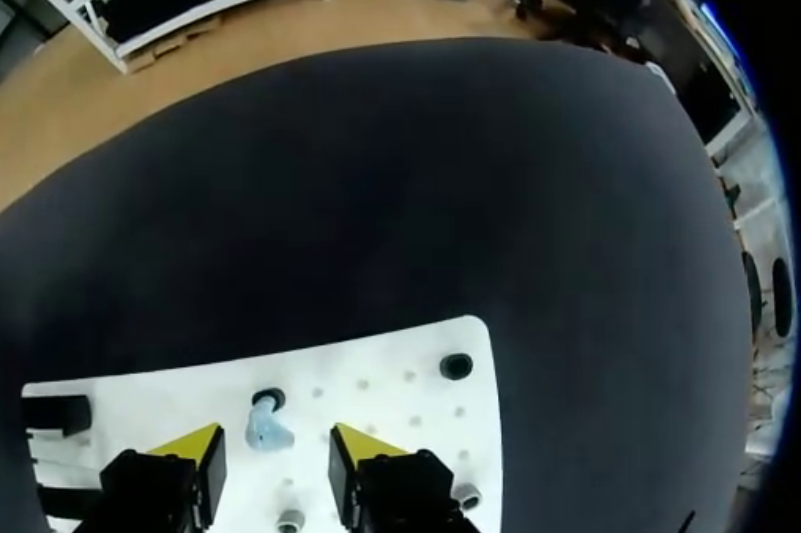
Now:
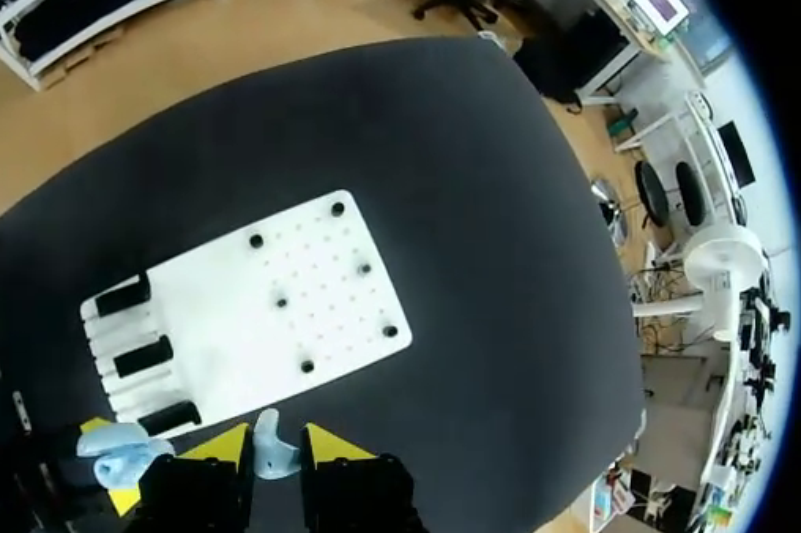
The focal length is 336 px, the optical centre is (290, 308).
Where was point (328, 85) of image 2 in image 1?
[461, 88]
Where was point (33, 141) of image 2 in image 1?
[114, 124]
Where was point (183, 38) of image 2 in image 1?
[284, 37]
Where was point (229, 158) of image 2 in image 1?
[255, 200]
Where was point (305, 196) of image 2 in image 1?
[390, 313]
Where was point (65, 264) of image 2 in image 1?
[21, 318]
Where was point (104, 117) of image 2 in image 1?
hidden
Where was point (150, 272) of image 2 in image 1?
[100, 384]
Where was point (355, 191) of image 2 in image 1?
[493, 320]
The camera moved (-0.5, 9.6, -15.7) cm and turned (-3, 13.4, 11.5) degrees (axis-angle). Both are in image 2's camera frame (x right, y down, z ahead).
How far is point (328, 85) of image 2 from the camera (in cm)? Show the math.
Match in image 1: (461, 88)
Lens distortion: too large to triangulate
Estimated depth ~ 31.6 cm
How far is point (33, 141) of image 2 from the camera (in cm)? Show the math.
Match in image 1: (114, 124)
Lens distortion: too large to triangulate
Estimated depth ~ 111.9 cm
